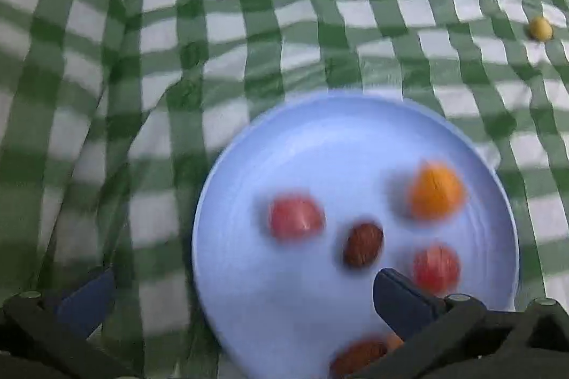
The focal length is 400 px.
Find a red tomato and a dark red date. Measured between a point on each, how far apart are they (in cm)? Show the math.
Red tomato: at (295, 217), depth ~ 22.5 cm
Dark red date: at (363, 244), depth ~ 21.9 cm
Offset in the image plane ~ 4.2 cm
Depth offset = 22.5 - 21.9 = 0.6 cm
Distance = sqrt(offset in the image plane**2 + depth offset**2) = sqrt(4.2**2 + 0.6**2) = 4.2 cm
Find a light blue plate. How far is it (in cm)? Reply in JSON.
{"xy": [313, 134], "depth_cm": 26.2}
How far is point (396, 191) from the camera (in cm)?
24.5
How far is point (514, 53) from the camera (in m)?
0.300
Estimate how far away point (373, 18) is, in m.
0.324
